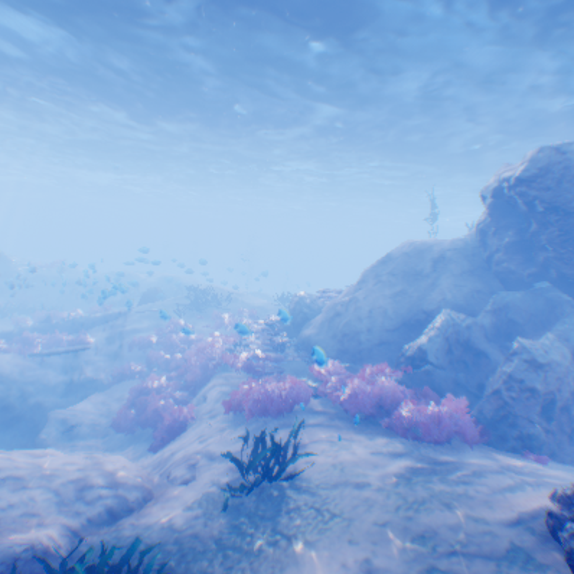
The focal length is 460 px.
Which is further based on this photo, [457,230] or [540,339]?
[457,230]

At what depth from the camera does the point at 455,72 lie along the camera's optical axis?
17247mm

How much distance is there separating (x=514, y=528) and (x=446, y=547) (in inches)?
40.2

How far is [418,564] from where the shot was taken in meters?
5.65

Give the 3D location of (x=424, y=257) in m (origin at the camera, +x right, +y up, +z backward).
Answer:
(4.33, 1.02, -15.29)

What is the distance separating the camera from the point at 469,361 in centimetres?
1220

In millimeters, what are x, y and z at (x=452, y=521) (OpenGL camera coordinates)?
(2057, -2950, -6384)

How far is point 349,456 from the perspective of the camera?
841 centimetres

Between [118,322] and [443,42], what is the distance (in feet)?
65.8

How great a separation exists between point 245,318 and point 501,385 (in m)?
16.6

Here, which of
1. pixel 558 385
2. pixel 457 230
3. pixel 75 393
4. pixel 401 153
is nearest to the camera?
pixel 558 385

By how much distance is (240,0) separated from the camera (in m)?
12.9

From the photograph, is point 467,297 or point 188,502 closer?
point 188,502

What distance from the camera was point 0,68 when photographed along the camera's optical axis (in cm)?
1921

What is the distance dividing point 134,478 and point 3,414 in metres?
10.9

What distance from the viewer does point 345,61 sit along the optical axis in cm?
1671

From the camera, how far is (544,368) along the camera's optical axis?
1045 centimetres

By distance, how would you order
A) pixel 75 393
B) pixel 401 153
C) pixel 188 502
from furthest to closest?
1. pixel 401 153
2. pixel 75 393
3. pixel 188 502

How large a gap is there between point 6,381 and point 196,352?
7.53 meters

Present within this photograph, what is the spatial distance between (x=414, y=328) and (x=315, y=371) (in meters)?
3.60

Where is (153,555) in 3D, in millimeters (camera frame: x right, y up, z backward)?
(-1770, -3469, -6159)

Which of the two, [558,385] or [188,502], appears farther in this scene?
[558,385]

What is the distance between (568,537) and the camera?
5.27 meters
